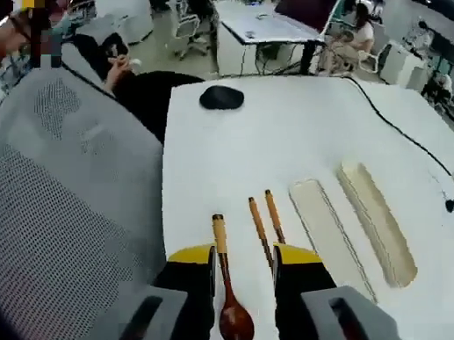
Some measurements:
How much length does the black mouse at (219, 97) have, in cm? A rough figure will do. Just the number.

10

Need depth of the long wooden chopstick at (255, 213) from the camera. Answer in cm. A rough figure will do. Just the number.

26

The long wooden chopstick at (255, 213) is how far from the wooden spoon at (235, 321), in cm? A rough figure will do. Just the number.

15

